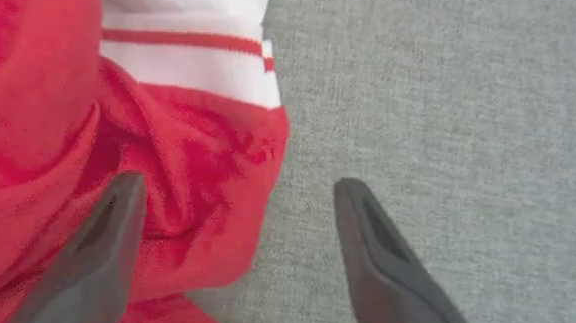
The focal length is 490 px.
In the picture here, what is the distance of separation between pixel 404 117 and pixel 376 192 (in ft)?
0.079

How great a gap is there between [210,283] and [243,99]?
4.4 cm

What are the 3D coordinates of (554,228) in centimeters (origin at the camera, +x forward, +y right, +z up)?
(15.1, 7.5, -1.9)

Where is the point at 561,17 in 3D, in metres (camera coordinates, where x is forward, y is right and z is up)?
(0.167, 0.086, 0.046)

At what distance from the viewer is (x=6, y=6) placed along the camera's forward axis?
9.1 centimetres

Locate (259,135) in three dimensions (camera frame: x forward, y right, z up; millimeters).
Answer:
(118, -6, 6)

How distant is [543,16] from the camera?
0.166m

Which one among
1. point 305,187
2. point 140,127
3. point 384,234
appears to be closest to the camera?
point 384,234

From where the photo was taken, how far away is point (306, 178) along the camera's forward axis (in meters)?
0.139

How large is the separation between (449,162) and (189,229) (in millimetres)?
77

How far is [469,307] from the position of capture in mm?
142

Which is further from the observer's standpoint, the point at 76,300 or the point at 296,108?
the point at 296,108

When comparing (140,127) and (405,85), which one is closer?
(140,127)

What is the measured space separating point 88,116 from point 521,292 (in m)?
0.123

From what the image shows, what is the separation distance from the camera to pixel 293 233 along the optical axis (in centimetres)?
13.5

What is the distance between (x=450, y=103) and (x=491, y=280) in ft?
0.166

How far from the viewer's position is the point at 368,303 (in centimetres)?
8.8

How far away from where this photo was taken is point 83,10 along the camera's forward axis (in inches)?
3.66

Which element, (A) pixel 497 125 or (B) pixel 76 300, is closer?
(B) pixel 76 300

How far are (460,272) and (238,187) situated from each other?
6.8 centimetres

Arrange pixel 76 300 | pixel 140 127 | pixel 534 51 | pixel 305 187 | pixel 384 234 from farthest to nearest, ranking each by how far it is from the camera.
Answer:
pixel 534 51 > pixel 305 187 > pixel 140 127 > pixel 384 234 > pixel 76 300

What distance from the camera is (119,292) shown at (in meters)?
0.083

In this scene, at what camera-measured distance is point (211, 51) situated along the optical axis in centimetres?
11.5
